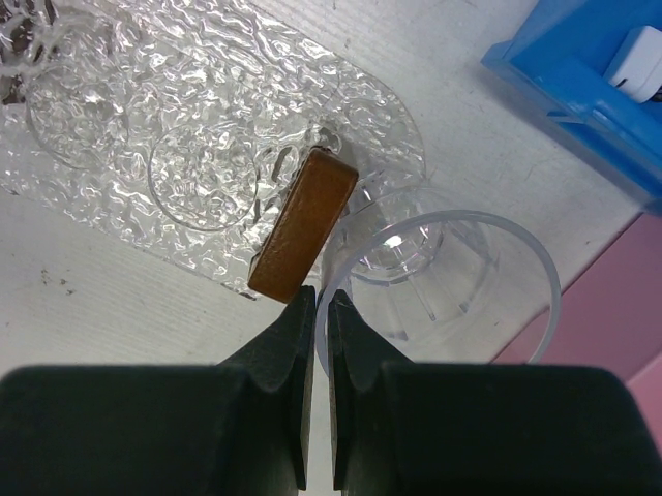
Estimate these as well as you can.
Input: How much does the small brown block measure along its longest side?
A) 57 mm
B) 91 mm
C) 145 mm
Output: A
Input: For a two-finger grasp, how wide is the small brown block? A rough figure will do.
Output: 18 mm
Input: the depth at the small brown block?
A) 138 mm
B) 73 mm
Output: A
